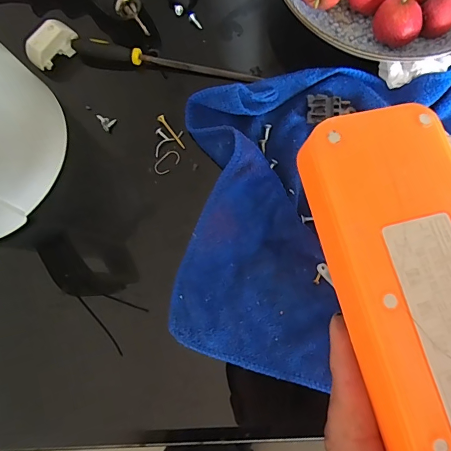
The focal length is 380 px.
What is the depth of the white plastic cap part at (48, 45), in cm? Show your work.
Opposite edges: (32, 63), (69, 27)
Physical size ~ 3.9 cm
Size in the image = sqrt((69 - 32)**2 + (63 - 27)**2) = 52 px
Depth = focal length * physical size / size in the image = 380 * 3.9 / 52 = 28.5 cm
